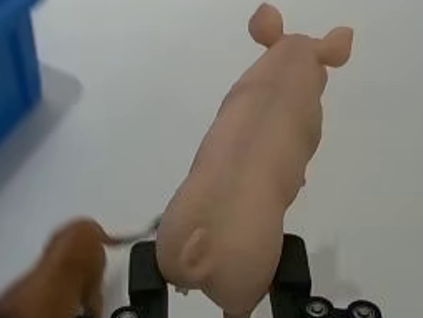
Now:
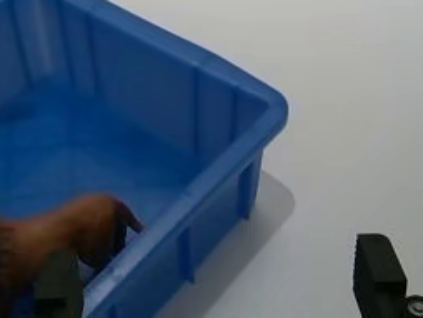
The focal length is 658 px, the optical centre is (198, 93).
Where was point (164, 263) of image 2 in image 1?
out of view
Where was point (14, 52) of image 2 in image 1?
out of view
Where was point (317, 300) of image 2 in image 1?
[107, 168]
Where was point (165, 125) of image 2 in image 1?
out of view
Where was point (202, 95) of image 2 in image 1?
out of view
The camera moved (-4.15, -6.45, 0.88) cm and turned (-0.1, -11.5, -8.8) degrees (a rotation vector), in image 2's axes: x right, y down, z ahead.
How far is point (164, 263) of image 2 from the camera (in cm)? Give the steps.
Match in image 1: out of view, so can't triangulate
Depth by eye ≈ 28.0 cm
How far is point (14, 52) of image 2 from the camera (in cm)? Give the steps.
Match in image 1: out of view, so can't triangulate
Depth by eye ≈ 38.1 cm
